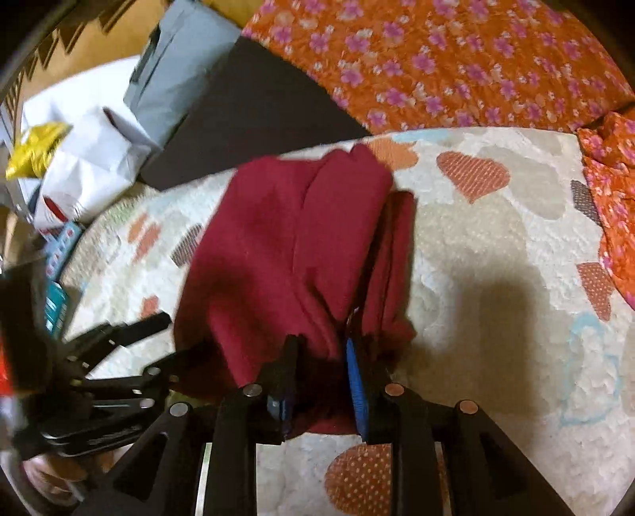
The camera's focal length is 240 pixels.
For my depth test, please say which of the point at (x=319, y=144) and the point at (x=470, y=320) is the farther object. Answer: The point at (x=319, y=144).
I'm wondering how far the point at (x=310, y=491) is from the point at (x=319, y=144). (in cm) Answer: 45.9 cm.
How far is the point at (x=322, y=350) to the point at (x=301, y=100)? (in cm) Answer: 38.2 cm.
